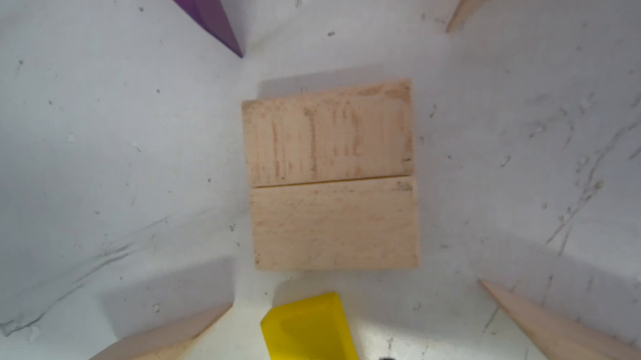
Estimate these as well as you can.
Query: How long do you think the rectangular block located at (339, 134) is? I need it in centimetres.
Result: approximately 5.9 centimeters
